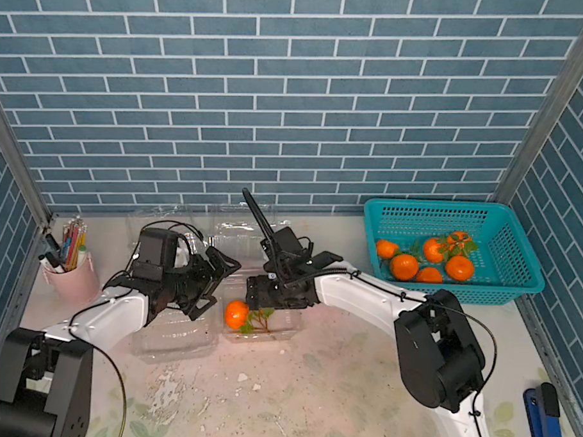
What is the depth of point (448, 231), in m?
1.163
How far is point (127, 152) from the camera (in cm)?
111.7
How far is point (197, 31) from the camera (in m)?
0.905
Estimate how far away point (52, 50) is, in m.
0.931
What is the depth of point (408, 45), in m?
0.924
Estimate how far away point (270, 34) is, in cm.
90.6
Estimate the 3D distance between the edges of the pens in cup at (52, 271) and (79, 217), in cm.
13.1
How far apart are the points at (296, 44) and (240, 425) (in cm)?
74.2
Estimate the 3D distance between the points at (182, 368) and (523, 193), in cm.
91.9
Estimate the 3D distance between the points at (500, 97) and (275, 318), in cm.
67.7
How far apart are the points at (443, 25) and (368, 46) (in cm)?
14.1
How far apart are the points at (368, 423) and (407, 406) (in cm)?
8.9
